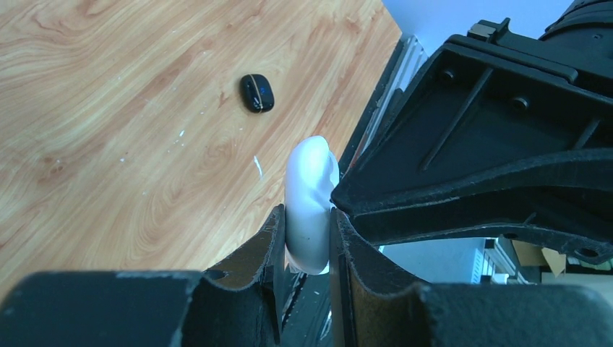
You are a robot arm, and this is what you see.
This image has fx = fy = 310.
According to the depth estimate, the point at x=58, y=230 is 0.276 m from the camera.
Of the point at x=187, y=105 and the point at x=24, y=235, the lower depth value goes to the point at x=24, y=235.
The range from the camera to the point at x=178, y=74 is 0.374 m.
